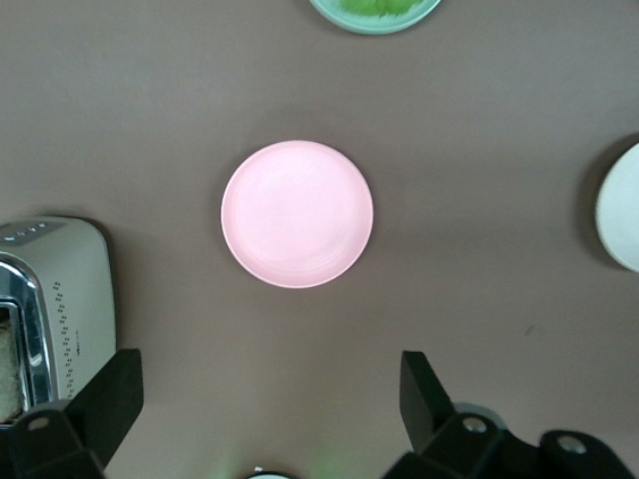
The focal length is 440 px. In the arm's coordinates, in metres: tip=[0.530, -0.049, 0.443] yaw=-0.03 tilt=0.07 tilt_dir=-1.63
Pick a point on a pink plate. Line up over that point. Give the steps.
Pink plate: at (297, 213)
Going straight down, the gripper lands at: (291, 205)
Gap right in the picture ≈ 0.007 m
Gap up in the picture ≈ -0.012 m
Picture right, in the arm's axes = (cos(yaw), sin(yaw)) = (cos(-0.03), sin(-0.03)) = (1.000, -0.030)
Picture up, in the arm's axes = (-sin(yaw), cos(yaw)) = (0.030, 1.000)
Move = gap right · picture right + gap up · picture up = 0.007 · (1.000, -0.030) + (-0.012) · (0.030, 1.000) = (0.007, -0.012) m
Goal = tip + move = (0.530, -0.049) + (0.007, -0.012) = (0.537, -0.061) m
Length of the move = √(0.007² + (-0.012)²) = 0.014 m
Already lined up (within 0.02 m)? 0.014 < 0.02, so yes
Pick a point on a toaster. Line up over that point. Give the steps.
Toaster: at (35, 296)
Going straight down, the gripper lands at: (291, 205)
Gap right in the picture ≈ -0.266 m
Gap up in the picture ≈ -0.067 m
Picture right, in the arm's axes = (cos(yaw), sin(yaw)) = (cos(-0.03), sin(-0.03)) = (1.000, -0.030)
Picture up, in the arm's axes = (-sin(yaw), cos(yaw)) = (0.030, 1.000)
Move = gap right · picture right + gap up · picture up = -0.266 · (1.000, -0.030) + (-0.067) · (0.030, 1.000) = (-0.268, -0.059) m
Goal = tip + move = (0.530, -0.049) + (-0.268, -0.059) = (0.262, -0.108) m
Length of the move = √((-0.268)² + (-0.059)²) = 0.274 m
Already lined up (within 0.02 m)? 0.274 ≥ 0.02, so no
